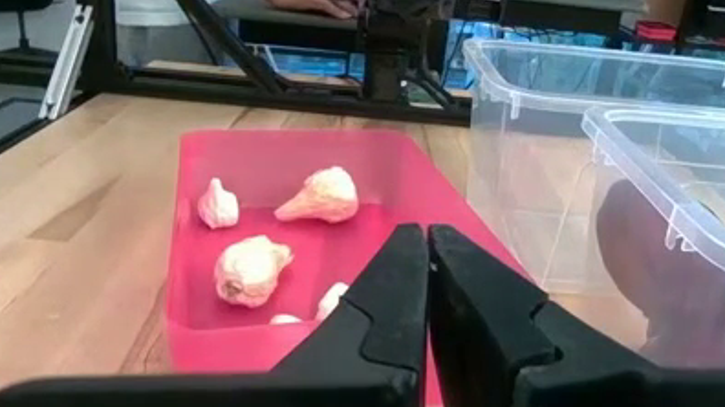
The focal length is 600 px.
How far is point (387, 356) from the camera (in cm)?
6.1
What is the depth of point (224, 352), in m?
0.26
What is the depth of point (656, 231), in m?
0.28
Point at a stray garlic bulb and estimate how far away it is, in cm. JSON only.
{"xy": [324, 202], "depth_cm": 47.5}
